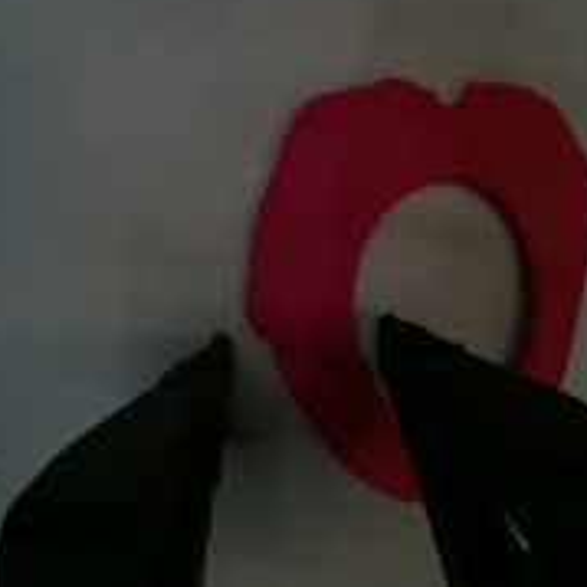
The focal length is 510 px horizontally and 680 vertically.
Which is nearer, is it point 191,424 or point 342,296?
point 191,424

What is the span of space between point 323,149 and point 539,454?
0.083 meters

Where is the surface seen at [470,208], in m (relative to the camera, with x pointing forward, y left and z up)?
(0.146, -0.051, 0.018)

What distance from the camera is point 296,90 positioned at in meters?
0.136

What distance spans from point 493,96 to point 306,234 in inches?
2.34

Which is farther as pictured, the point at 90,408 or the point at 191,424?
the point at 90,408

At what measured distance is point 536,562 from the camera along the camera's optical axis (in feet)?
0.244

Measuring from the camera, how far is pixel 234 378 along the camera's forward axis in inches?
5.76

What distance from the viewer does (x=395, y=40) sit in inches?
5.38

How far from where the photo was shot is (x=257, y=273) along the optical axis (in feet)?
0.466

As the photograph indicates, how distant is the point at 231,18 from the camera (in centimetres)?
13.2

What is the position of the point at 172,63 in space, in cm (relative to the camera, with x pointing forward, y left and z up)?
(13.2, 3.2, 4.5)

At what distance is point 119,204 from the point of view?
0.136 metres

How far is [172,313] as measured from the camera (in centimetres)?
14.2

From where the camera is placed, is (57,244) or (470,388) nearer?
(470,388)

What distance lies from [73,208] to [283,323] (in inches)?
2.40

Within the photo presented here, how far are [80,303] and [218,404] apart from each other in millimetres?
45

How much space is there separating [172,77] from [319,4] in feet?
0.136

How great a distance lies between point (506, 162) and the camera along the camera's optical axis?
0.143 m

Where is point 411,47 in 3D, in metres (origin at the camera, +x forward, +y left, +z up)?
(0.137, -0.032, 0.050)

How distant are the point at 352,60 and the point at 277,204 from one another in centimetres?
3.6
